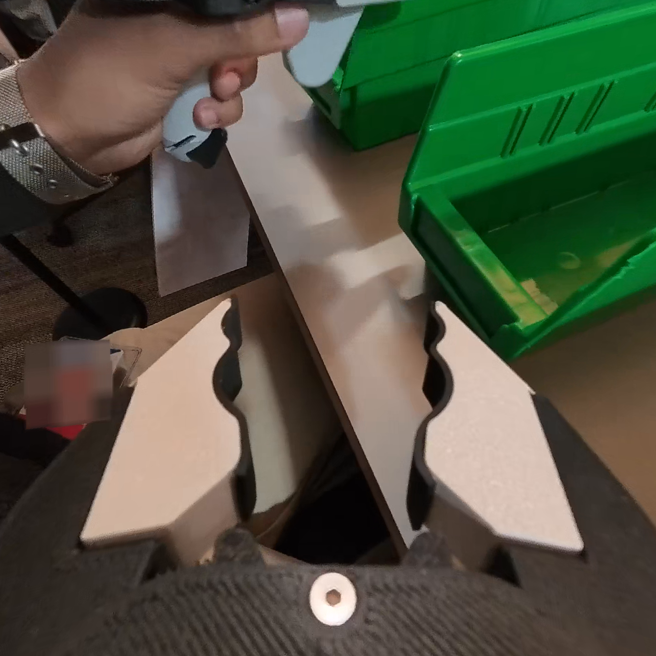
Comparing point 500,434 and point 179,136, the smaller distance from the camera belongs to point 500,434.
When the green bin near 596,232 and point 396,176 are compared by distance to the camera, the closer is the green bin near 596,232.
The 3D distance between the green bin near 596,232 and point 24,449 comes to 14.5 in.
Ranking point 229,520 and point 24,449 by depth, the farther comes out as point 24,449.
